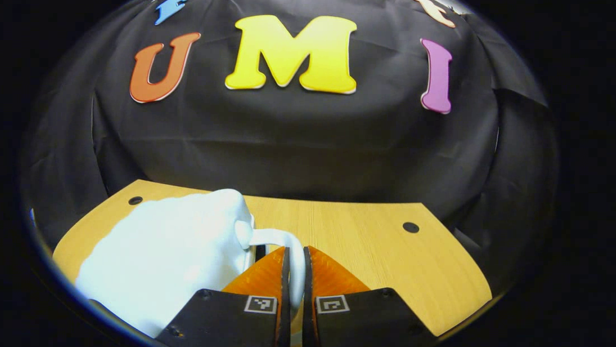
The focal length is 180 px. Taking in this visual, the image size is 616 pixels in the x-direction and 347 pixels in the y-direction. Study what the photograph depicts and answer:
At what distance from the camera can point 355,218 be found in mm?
445

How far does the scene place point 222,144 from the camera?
0.438 m

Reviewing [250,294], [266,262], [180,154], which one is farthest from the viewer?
[180,154]

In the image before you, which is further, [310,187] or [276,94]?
[310,187]

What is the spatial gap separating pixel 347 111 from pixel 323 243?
0.352 metres

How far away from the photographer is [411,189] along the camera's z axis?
518mm

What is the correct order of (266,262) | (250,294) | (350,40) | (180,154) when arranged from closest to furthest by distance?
1. (250,294)
2. (266,262)
3. (350,40)
4. (180,154)

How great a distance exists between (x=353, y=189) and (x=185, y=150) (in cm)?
51.8

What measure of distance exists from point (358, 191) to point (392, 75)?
0.392 meters

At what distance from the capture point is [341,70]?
36.7 cm

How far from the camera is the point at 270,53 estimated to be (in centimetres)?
34.5

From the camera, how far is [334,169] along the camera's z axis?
0.479 metres

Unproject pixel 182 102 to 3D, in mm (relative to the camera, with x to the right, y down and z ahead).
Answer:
(-357, -231, 381)

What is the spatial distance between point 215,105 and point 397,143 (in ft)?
1.664

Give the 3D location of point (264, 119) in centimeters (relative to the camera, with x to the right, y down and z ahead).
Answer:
(-10.6, -15.1, 41.4)

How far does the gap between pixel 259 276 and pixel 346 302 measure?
55 mm

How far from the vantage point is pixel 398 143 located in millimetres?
449

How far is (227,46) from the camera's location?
0.326 m

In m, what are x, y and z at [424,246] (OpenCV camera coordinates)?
(0.290, 0.203, 0.338)

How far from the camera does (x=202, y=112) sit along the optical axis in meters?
0.399

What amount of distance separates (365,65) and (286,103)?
0.236 meters

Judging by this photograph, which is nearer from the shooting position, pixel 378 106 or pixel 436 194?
pixel 378 106

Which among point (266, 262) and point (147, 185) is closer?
point (266, 262)
